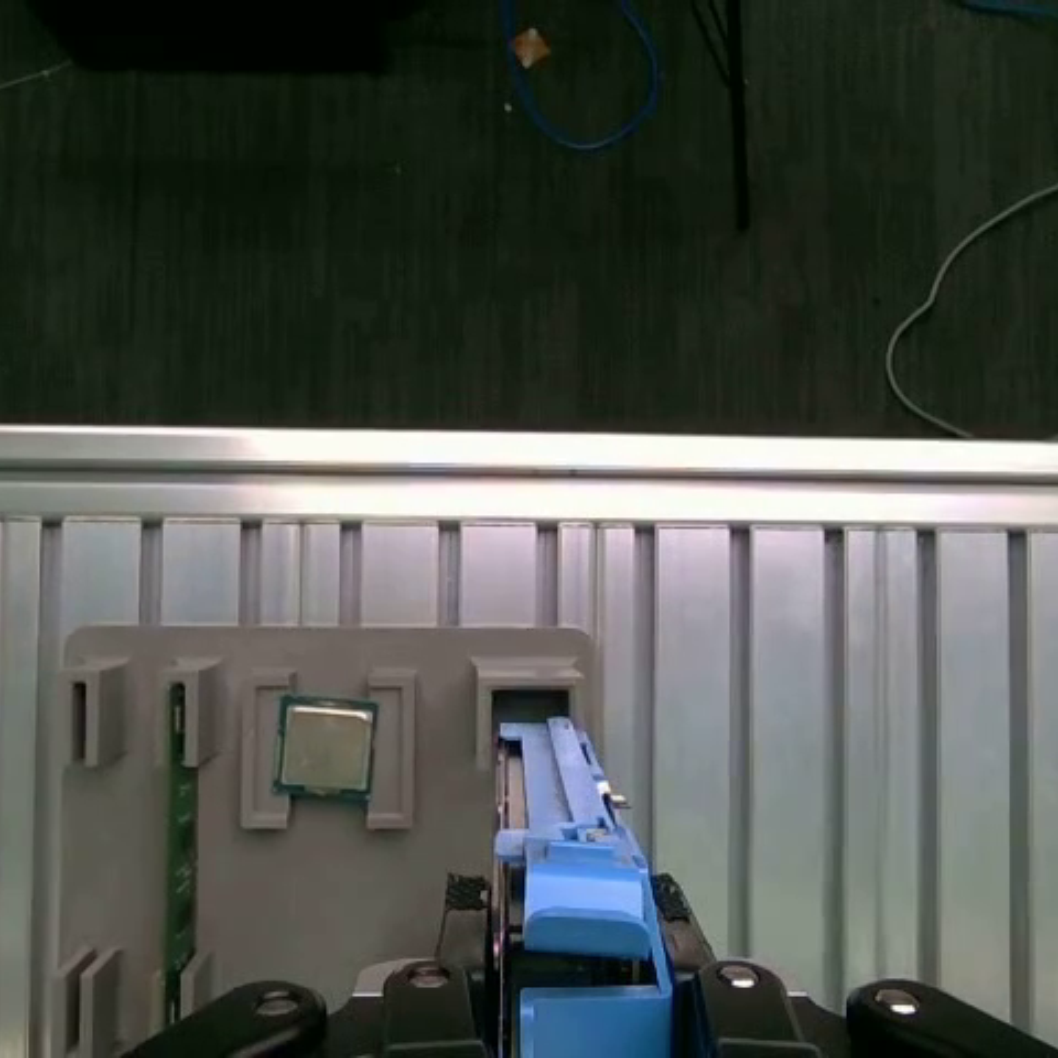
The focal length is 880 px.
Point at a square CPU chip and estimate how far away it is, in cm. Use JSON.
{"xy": [327, 732], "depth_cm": 32.8}
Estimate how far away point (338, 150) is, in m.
1.19
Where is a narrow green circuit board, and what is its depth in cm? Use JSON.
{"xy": [179, 909], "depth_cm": 32.1}
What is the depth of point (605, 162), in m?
1.21
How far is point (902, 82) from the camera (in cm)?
124.2
